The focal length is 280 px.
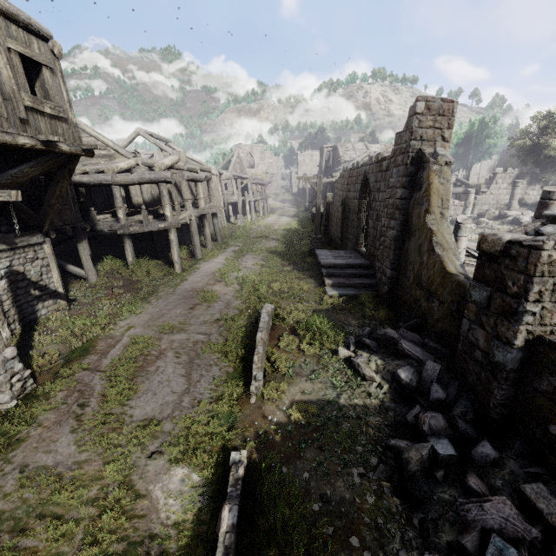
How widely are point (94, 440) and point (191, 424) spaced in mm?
1816

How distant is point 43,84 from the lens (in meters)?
7.69

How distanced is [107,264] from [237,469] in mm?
14388

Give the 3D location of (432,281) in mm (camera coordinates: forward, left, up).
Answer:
(7930, -4398, -87)

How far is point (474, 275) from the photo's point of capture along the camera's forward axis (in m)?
5.75

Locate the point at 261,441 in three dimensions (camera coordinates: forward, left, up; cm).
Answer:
(555, 34, -327)

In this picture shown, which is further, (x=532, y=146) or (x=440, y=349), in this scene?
(x=532, y=146)

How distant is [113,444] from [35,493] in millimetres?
1167

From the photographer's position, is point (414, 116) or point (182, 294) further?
point (182, 294)

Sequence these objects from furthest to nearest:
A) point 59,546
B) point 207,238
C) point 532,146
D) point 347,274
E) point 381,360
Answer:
1. point 532,146
2. point 207,238
3. point 347,274
4. point 381,360
5. point 59,546

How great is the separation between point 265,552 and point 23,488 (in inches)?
161

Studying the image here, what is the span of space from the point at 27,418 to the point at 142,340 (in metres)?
3.02

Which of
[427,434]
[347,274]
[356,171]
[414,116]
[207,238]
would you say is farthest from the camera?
[207,238]

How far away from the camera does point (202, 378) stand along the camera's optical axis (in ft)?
22.4

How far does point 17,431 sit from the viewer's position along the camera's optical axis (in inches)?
218

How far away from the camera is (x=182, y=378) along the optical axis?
6816mm

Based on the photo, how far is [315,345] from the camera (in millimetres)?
8195

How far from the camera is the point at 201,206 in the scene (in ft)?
58.9

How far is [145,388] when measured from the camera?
21.4 ft

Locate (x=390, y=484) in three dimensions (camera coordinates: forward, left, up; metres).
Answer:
(4.82, -1.95, -3.58)

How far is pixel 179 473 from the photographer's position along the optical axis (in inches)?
189

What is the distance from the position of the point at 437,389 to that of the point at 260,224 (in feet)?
84.9

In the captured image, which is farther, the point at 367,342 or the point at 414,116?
the point at 414,116
